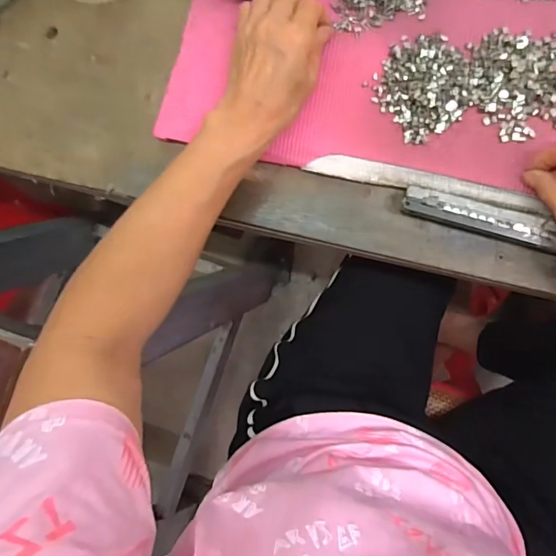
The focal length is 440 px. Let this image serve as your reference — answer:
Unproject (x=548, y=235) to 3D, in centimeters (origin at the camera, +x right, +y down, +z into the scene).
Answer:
(21.6, -3.3, 32.4)

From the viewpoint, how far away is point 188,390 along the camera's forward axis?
1.07 meters

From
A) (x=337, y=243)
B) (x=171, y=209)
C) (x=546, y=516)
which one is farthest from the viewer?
(x=546, y=516)

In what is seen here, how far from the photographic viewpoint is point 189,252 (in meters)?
0.36

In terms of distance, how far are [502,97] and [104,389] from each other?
0.38 metres

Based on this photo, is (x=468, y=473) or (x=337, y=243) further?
(x=468, y=473)

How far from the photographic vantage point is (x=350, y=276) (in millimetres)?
584

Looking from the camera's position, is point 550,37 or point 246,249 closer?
point 550,37

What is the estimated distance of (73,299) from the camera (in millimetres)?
350

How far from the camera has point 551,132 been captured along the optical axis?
13.32 inches

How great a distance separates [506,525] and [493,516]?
24 mm

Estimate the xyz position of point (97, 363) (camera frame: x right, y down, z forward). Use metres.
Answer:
(-0.120, 0.055, 0.333)

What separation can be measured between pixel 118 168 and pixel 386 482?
1.191ft

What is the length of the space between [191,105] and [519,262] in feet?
1.05

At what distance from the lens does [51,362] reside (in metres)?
0.33

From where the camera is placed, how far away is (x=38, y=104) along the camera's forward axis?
44.1 centimetres

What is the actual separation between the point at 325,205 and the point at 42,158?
0.887ft

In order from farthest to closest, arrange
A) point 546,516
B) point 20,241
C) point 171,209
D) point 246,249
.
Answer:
1. point 246,249
2. point 20,241
3. point 546,516
4. point 171,209

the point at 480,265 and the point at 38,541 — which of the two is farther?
the point at 480,265

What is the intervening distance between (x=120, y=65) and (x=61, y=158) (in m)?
0.10

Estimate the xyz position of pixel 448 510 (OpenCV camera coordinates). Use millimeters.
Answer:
(152, 202, 393)

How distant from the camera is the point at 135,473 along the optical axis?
28.7 centimetres

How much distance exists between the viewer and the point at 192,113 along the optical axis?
40.0 centimetres
